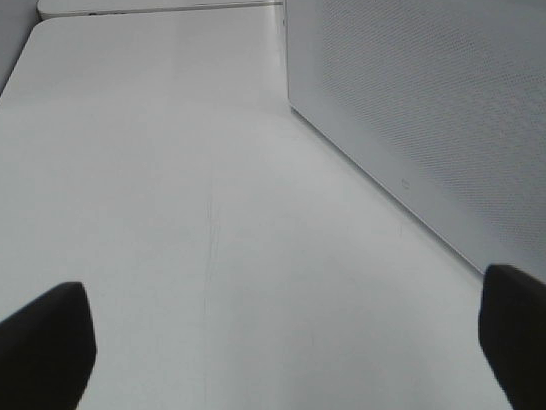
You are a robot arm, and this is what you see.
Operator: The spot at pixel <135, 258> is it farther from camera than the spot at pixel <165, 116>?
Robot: no
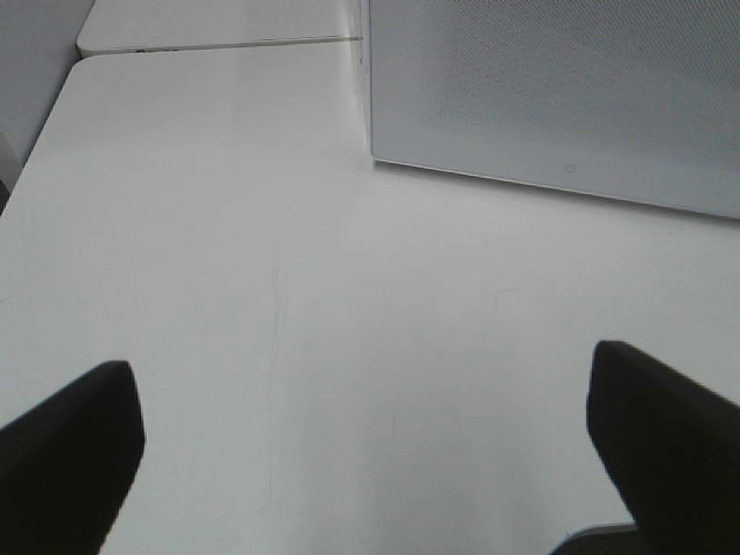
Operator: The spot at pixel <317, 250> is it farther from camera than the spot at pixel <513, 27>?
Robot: yes
